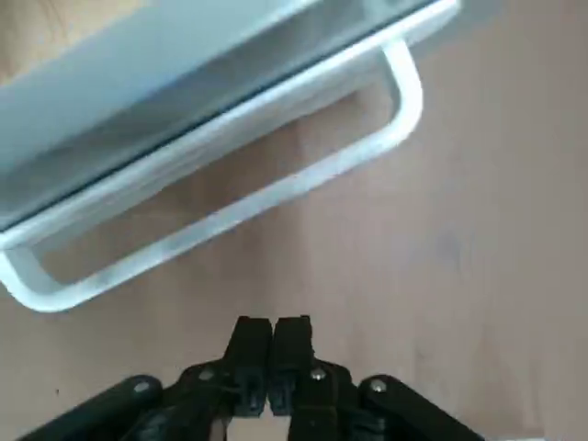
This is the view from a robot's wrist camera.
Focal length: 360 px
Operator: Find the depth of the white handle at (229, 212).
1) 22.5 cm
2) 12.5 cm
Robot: 2
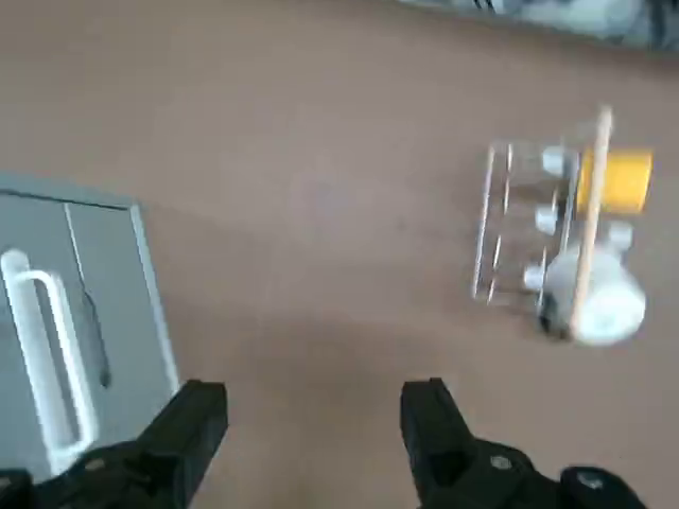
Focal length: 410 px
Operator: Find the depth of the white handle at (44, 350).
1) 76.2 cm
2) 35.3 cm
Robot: 2
